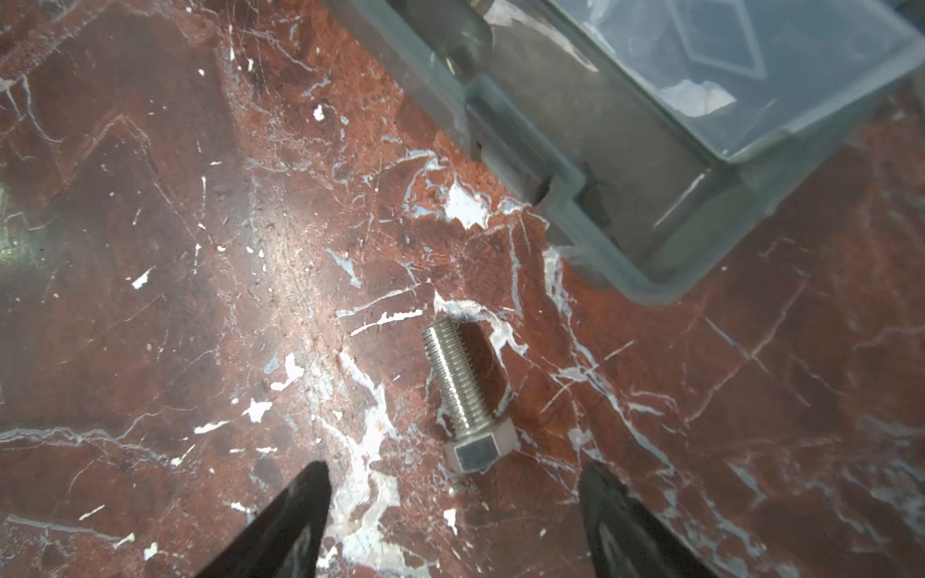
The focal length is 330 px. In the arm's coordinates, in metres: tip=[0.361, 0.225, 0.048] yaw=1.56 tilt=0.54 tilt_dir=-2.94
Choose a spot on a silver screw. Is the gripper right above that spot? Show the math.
Silver screw: pixel (462, 395)
Spot straight below the gripper: (452, 454)
Error right in the picture ≈ 0.003 m
Error up in the picture ≈ 0.016 m
Picture right, in the arm's axes = (cos(yaw), sin(yaw)) = (cos(1.56), sin(1.56)) = (0.011, 1.000)
Picture up, in the arm's axes = (-sin(yaw), cos(yaw)) = (-1.000, 0.011)
Move = error right * picture right + error up * picture up = 0.003 * (0.011, 1.000) + 0.016 * (-1.000, 0.011) = (-0.016, 0.003) m
Target = tip + move = (0.361, 0.225) + (-0.016, 0.003) = (0.345, 0.228) m
Distance to move = sqrt((-0.016)^2 + 0.003^2) = 0.016 m
Lined up (within 0.02 m)? 0.016 < 0.02, so yes
